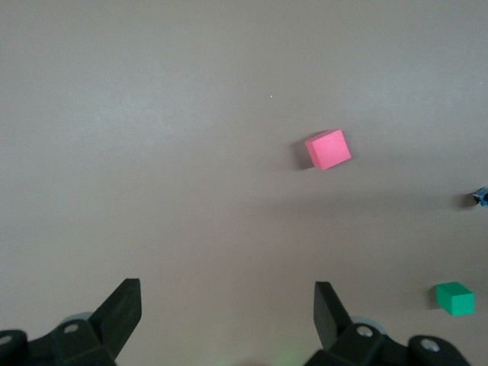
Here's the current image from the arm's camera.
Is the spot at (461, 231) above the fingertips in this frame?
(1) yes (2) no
1
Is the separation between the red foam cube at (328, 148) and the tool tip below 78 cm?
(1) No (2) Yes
2
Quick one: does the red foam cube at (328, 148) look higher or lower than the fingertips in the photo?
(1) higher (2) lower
1
